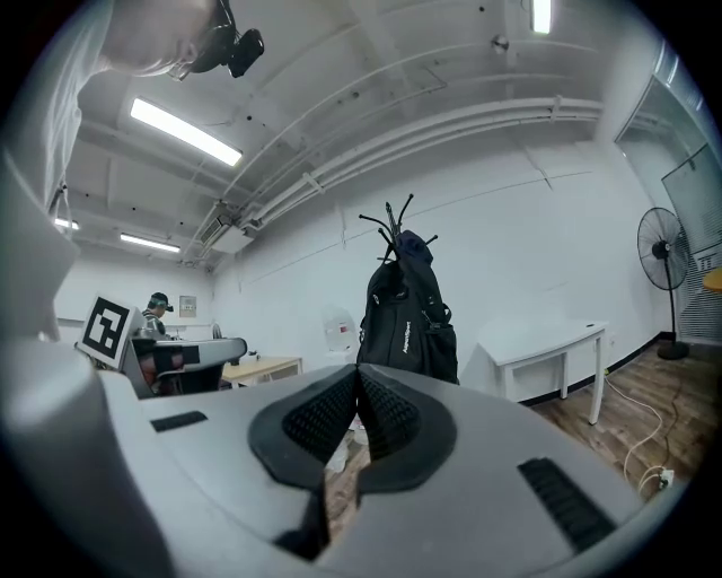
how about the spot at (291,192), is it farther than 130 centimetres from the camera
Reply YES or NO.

YES

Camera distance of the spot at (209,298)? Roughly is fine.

380 centimetres

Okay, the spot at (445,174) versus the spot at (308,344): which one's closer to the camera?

the spot at (445,174)

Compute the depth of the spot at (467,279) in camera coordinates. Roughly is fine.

146 centimetres

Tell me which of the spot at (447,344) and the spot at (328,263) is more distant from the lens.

the spot at (328,263)

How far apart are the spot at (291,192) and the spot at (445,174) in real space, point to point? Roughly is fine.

185 centimetres

